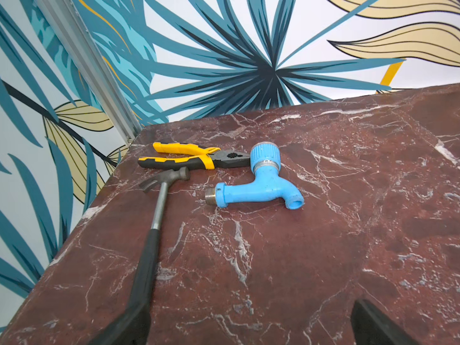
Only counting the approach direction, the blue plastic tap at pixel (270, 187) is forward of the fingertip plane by 15 centimeters.
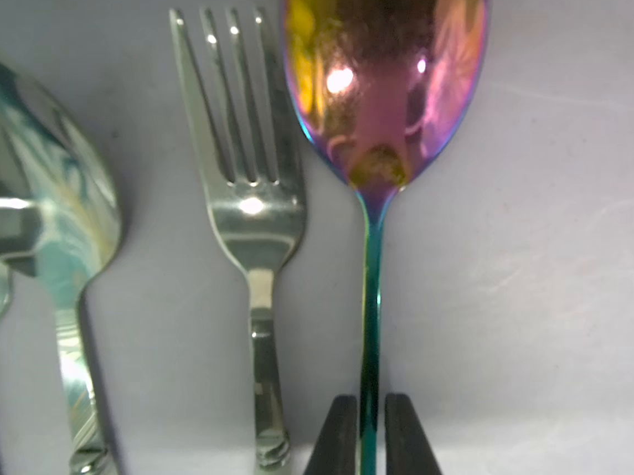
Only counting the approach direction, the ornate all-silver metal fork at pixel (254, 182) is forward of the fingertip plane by 2 centimeters.
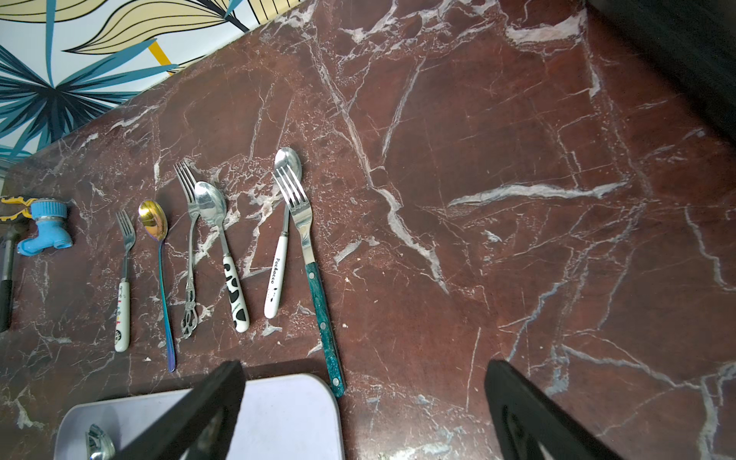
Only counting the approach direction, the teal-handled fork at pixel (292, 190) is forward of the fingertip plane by 21 centimeters.
